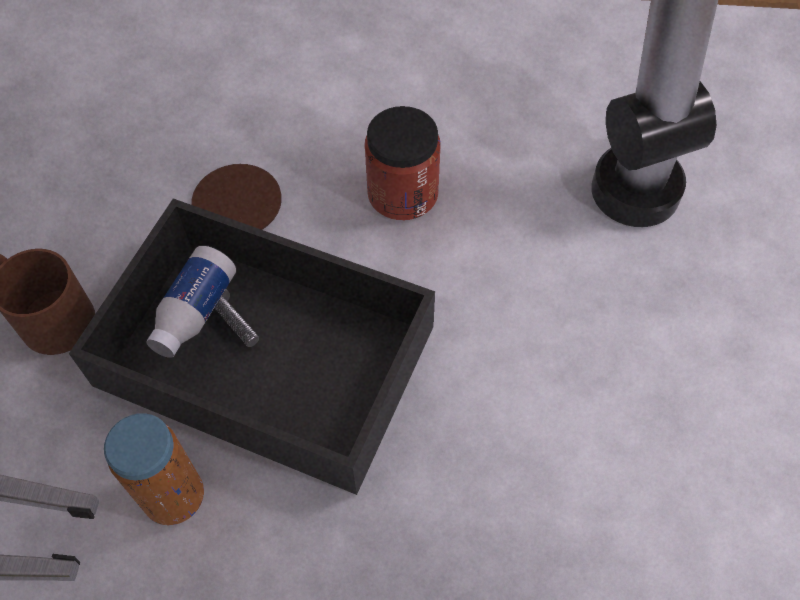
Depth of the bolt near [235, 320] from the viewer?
Depth: 37.5 in.
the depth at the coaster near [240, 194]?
Looks like 41.8 in.
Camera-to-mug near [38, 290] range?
Approximately 38.8 in.
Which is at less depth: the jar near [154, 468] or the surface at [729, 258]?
Going with the jar near [154, 468].
